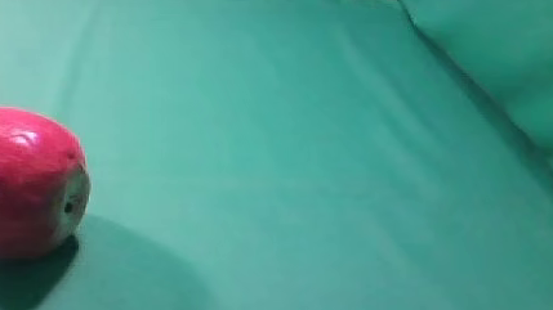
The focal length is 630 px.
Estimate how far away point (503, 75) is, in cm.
46.5
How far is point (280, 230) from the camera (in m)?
0.367
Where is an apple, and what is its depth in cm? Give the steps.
Location: (5, 183)
Opposite edges: (5, 108), (5, 257)
Size in the image = 257 - 108 = 149 px
Physical size ≈ 7.3 cm
Distance = focal length · physical size / size in the image = 630 · 7.3 / 149 = 30.9 cm
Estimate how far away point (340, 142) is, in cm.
44.6
